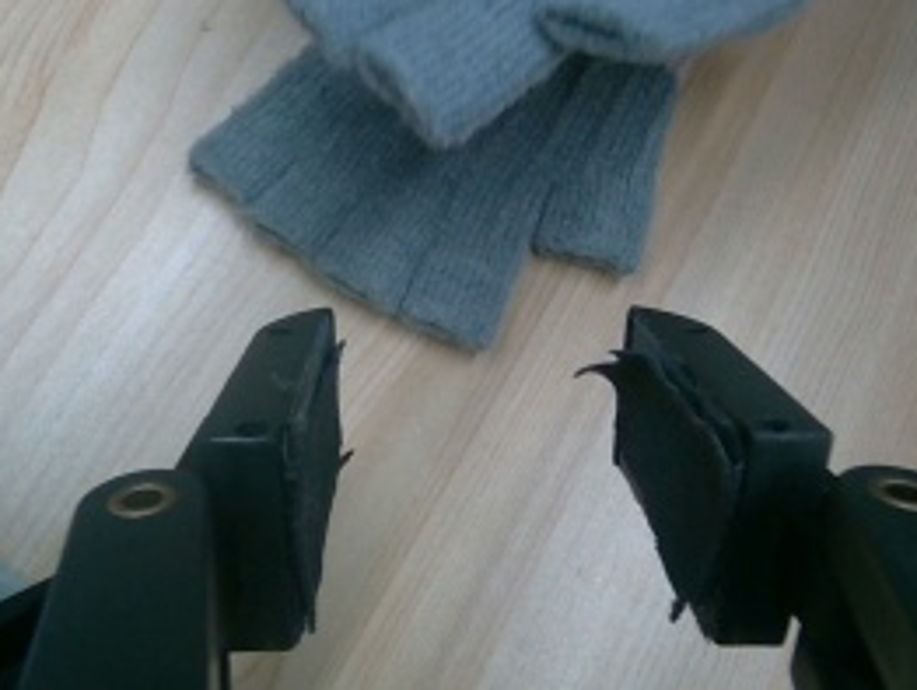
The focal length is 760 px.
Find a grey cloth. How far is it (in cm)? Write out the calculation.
Pixel: (418, 222)
Edge pixels: (220, 191), (647, 207)
Apparent span = √((647 - 220)² + (207 - 191)²) = 427 px
Real span ≈ 11.4 cm
Depth = focal length · real span / apparent span = 760 · 11.4 / 427 = 20.3 cm
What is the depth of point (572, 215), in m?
0.204
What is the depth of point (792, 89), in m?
0.238
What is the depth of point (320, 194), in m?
0.196
